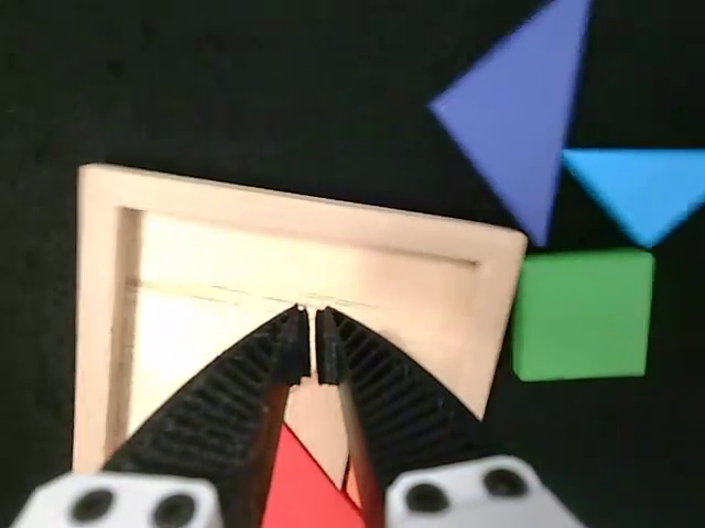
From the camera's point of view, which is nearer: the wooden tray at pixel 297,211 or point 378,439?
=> Point 378,439.
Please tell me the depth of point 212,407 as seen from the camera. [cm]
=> Approximately 9.5 cm.
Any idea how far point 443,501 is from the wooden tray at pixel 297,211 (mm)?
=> Approximately 86 mm.
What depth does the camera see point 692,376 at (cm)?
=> Approximately 15.1 cm.
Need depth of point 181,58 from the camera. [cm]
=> Approximately 13.9 cm.
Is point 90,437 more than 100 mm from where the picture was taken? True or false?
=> True.
